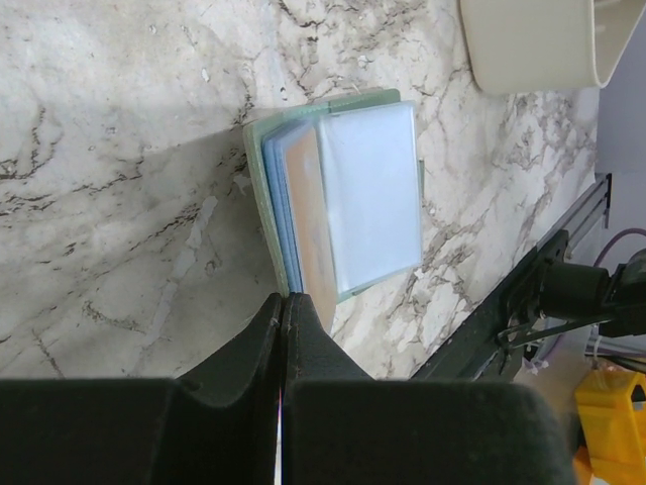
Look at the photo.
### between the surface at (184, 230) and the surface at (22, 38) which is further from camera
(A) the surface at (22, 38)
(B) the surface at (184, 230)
(B) the surface at (184, 230)

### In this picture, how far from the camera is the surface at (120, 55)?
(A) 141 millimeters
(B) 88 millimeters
(A) 141 millimeters

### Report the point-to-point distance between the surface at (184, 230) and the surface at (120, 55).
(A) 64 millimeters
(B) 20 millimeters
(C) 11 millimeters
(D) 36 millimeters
(A) 64 millimeters

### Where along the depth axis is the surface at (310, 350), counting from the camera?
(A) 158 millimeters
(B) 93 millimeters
(B) 93 millimeters

